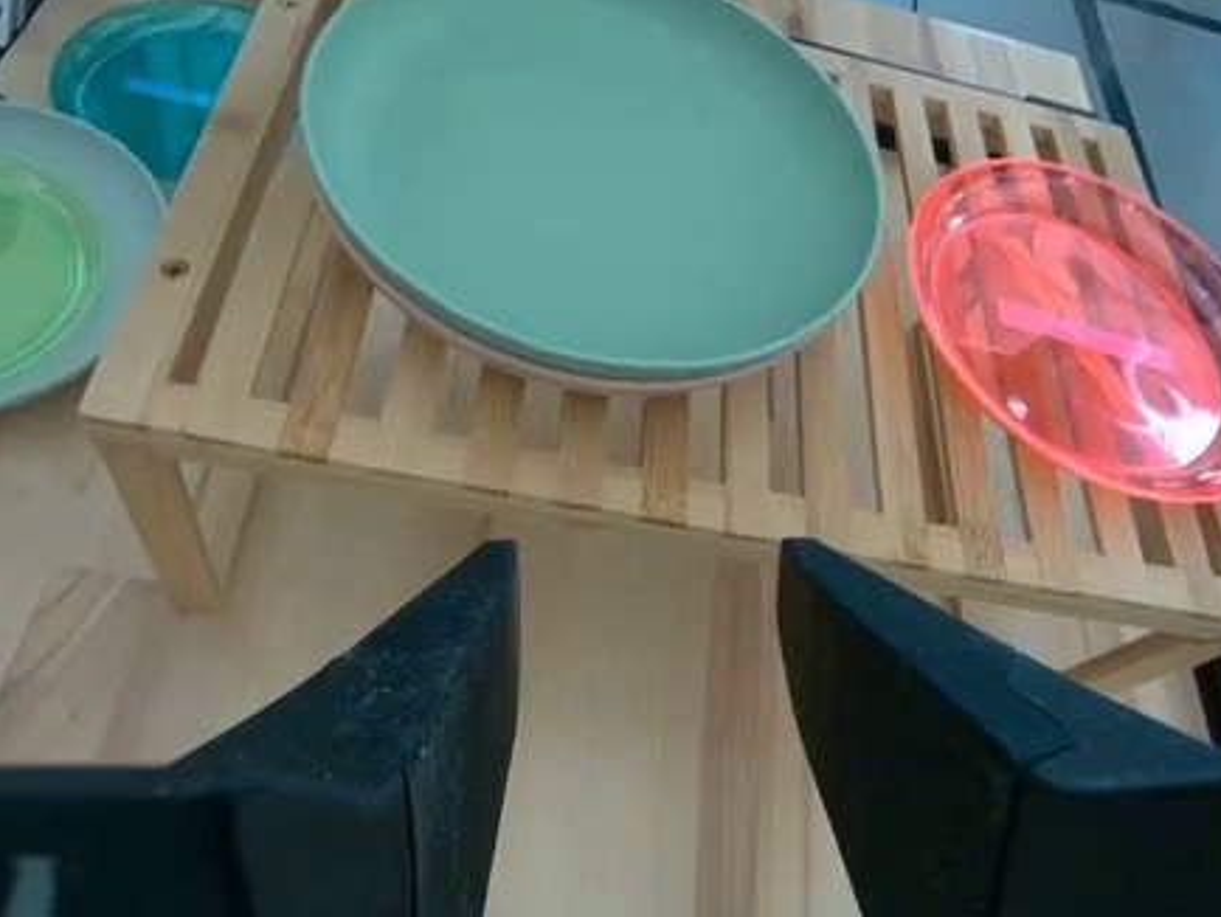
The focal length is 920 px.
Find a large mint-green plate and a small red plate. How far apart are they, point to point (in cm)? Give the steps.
Large mint-green plate: at (589, 147), depth ≈ 28.8 cm
Small red plate: at (1101, 330), depth ≈ 33.9 cm
Difference in the image plane ≈ 20.0 cm
Depth difference = 33.9 - 28.8 = 5.1 cm
Distance = sqrt(difference in the image plane^2 + depth difference^2) = sqrt(20.0^2 + 5.1^2) = 20.6 cm
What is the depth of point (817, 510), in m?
0.291
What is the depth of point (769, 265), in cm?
26.9
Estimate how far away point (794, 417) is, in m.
0.317
